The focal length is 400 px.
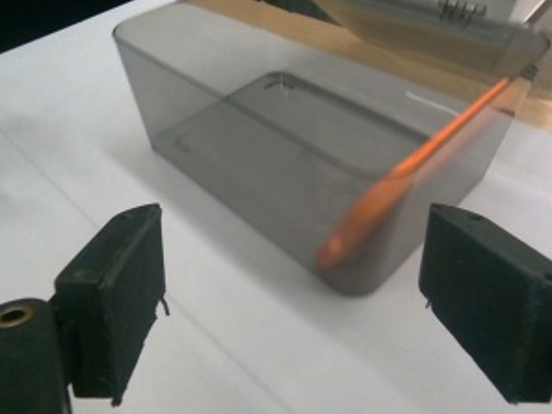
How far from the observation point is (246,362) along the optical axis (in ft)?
0.696

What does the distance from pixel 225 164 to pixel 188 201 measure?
0.059 metres

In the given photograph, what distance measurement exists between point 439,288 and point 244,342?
14.6cm

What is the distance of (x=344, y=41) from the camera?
1.415 feet

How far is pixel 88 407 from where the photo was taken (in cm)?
19.8

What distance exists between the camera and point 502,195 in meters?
0.286

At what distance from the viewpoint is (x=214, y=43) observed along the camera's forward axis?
34.4 cm

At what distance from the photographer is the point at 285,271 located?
0.249 m

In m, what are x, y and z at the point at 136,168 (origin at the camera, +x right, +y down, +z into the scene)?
(-0.113, -0.031, 0.320)

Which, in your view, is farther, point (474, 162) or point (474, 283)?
point (474, 162)

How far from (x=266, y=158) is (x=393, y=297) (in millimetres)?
109

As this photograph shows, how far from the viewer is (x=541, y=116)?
376 millimetres

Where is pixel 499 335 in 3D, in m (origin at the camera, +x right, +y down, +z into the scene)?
(0.042, 0.024, 0.078)

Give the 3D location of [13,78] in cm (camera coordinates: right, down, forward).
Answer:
(-28.2, -13.8, 41.9)

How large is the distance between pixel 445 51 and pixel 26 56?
443 millimetres

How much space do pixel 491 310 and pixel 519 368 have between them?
0.43 inches

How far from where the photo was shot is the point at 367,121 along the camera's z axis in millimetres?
348

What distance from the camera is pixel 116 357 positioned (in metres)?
0.069

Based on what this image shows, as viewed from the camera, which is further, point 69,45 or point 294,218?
point 69,45

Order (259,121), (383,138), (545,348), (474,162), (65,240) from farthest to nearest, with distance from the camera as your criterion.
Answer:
(383,138) → (65,240) → (474,162) → (259,121) → (545,348)

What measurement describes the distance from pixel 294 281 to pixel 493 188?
6.28 inches

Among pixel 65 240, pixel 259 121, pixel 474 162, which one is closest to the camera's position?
pixel 259 121
